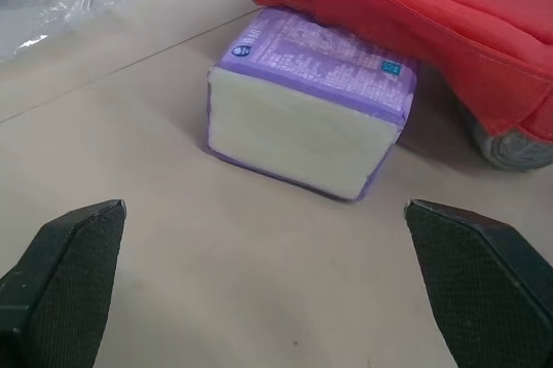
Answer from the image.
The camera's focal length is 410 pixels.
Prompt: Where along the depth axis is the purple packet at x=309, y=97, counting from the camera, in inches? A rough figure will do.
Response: 7

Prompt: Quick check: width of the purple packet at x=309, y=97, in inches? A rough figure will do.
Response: 3

